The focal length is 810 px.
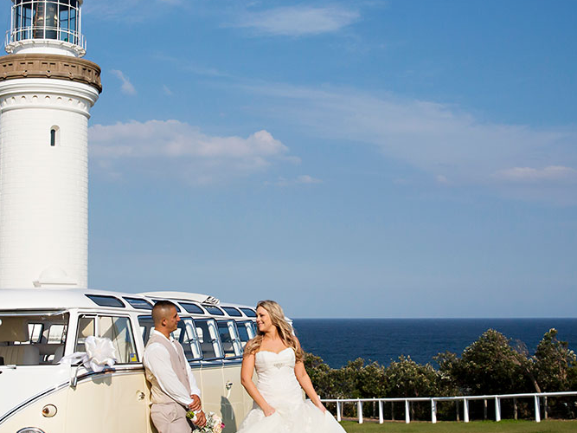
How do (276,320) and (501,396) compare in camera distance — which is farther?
(501,396)

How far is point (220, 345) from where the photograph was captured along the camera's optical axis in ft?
40.9

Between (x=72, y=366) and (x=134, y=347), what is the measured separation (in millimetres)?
1606

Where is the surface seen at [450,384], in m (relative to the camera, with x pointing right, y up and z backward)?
(7.32, -7.62, -36.61)

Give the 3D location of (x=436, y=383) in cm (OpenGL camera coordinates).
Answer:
(671, -757, -3672)

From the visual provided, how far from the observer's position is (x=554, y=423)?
64.2 ft

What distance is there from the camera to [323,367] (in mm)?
40929

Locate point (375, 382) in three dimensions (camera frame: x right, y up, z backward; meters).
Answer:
(4.18, -7.95, -38.73)

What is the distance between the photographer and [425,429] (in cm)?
2102

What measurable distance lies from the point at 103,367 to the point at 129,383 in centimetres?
75

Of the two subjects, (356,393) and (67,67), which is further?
(356,393)

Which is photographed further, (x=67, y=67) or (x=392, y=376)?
(x=392, y=376)

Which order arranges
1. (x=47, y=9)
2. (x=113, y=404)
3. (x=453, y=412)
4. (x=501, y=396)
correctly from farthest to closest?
(x=453, y=412)
(x=47, y=9)
(x=501, y=396)
(x=113, y=404)

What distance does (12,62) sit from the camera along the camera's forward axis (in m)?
24.3

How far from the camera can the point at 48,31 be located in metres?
25.3

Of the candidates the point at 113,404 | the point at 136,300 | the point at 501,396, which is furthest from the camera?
the point at 501,396

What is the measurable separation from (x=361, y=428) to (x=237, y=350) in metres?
9.76

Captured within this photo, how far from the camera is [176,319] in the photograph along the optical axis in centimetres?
923

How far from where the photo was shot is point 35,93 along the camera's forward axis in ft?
79.9

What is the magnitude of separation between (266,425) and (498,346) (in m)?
27.2

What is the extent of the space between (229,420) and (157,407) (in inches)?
130

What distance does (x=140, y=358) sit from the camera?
31.2 feet

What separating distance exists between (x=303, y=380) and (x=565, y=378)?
2585cm
